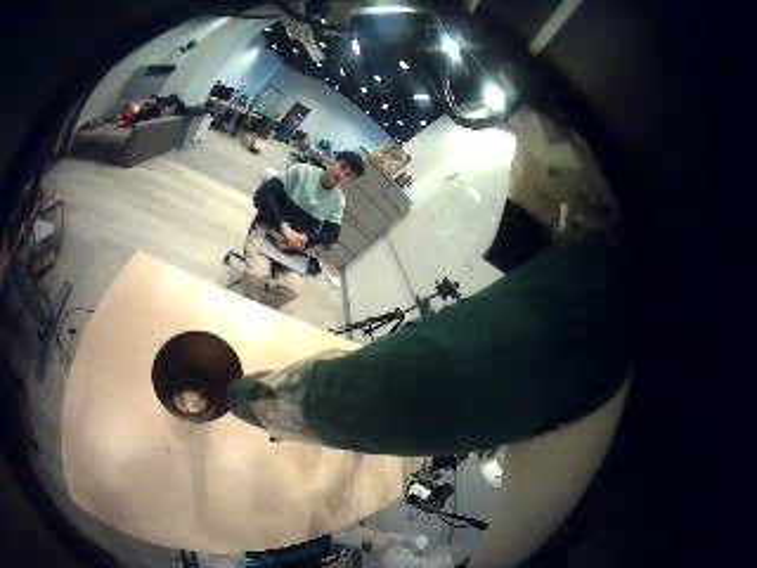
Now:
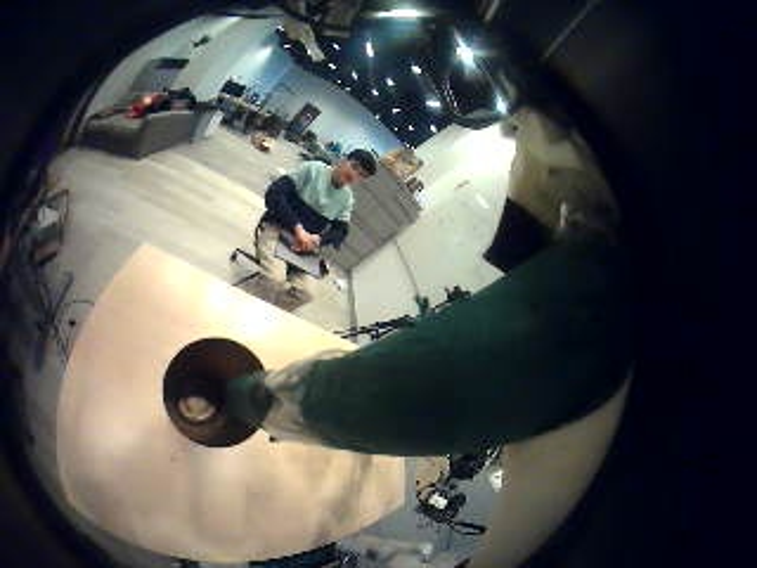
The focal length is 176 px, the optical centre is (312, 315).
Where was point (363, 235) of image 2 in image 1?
[354, 232]
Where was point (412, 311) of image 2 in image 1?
[403, 304]
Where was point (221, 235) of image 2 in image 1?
[214, 239]
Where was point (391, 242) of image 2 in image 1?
[382, 238]
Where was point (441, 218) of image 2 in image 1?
[432, 212]
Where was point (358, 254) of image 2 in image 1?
[351, 251]
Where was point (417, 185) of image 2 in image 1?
[406, 180]
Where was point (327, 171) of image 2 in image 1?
[316, 173]
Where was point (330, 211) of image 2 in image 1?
[320, 212]
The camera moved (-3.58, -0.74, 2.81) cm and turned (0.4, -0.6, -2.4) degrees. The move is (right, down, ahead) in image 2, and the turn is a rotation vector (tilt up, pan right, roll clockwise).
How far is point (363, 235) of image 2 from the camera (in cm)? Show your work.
In image 1: (354, 232)
Lens distortion: small
With the camera's turn undone = (354, 232) rotated by (-0.4, 0.6, 2.4) degrees = (359, 235)
Shift in x = 359 − 363 = -4 px, too small to triangulate
Estimated depth ≈ 204.8 cm
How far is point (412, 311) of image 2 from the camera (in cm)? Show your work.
In image 1: (403, 304)
Lens distortion: too large to triangulate
Estimated depth ≈ 144.6 cm
